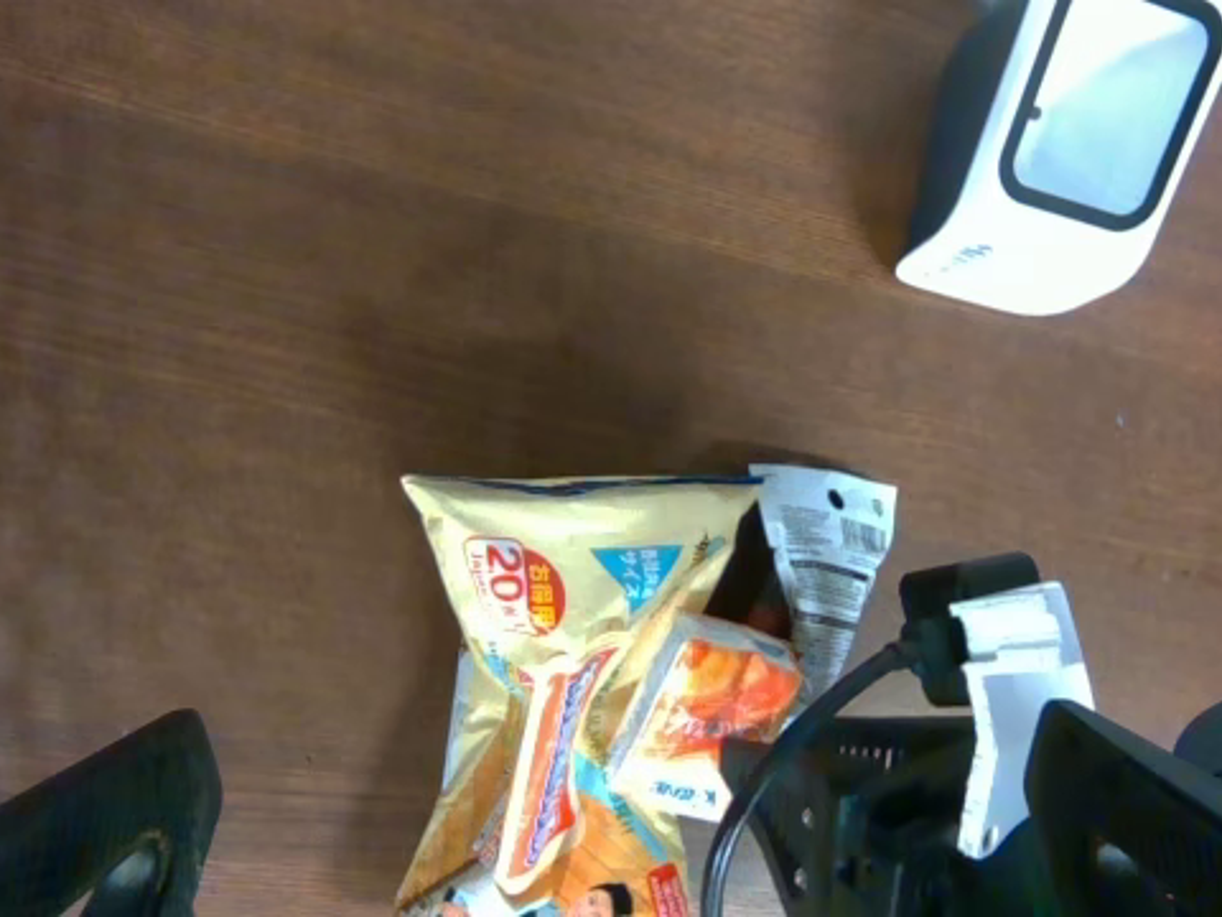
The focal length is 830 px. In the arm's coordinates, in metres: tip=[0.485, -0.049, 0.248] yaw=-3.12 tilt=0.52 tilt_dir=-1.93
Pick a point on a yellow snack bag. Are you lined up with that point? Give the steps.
Yellow snack bag: at (584, 559)
Going straight down, the gripper lands at: (510, 574)
Error right in the picture: about 0.026 m
Error up in the picture: about 0.004 m
Picture right, in the arm's axes = (cos(yaw), sin(yaw)) = (cos(-3.12), sin(-3.12)) = (-1.000, -0.022)
Picture up, in the arm's axes = (-sin(yaw), cos(yaw)) = (0.022, -1.000)
Move = error right * picture right + error up * picture up = 0.026 * (-1.000, -0.022) + 0.004 * (0.022, -1.000) = (-0.026, -0.005) m
Goal = tip + move = (0.485, -0.049) + (-0.026, -0.005) = (0.459, -0.054) m
Distance to move = sqrt((-0.026)^2 + (-0.005)^2) = 0.026 m
Lined up (within 0.02 m)? 0.026 >= 0.02, so no
